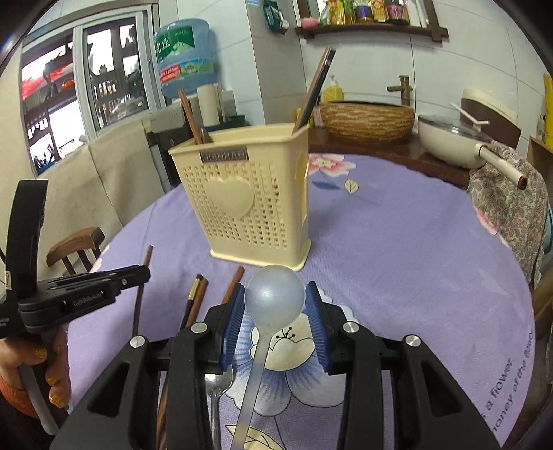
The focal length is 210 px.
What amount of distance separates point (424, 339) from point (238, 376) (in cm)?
17.4

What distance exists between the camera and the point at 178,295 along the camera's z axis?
239 millimetres

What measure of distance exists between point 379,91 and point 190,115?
989mm

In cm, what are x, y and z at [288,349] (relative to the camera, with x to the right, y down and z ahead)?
(1.1, 10.5, 17.3)

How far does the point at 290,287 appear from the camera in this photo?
0.409 feet

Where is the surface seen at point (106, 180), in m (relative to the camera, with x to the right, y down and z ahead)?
(-0.788, -0.247, 0.731)

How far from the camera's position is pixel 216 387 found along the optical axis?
0.14m

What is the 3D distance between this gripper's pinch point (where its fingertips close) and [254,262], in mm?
138

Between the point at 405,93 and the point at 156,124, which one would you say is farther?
the point at 156,124

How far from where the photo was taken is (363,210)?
324mm

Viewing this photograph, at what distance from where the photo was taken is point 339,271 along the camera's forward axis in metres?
0.24

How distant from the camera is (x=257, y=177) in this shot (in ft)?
0.60

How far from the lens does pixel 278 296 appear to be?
120 millimetres

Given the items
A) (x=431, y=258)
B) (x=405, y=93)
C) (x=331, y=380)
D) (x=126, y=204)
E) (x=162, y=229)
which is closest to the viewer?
(x=331, y=380)

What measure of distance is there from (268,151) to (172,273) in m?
0.21

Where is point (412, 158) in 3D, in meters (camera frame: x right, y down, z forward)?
(0.415, -0.227, 0.518)

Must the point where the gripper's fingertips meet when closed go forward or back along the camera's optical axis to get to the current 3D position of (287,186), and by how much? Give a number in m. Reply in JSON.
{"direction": "forward", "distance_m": 0.052}

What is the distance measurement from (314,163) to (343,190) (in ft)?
0.49

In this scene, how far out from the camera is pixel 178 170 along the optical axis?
0.21 meters

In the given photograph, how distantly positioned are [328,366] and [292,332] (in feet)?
0.44

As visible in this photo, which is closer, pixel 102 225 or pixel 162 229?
pixel 162 229

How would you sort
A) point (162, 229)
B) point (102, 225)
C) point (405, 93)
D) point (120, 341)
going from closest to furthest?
point (120, 341), point (162, 229), point (405, 93), point (102, 225)

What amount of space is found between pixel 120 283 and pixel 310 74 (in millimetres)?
1240

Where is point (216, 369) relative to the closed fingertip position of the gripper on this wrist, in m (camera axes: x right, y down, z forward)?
(-0.022, 0.011, -0.068)

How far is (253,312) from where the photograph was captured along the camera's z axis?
119 millimetres

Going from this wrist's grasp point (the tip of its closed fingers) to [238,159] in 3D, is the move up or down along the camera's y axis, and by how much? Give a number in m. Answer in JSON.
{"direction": "up", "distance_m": 0.102}
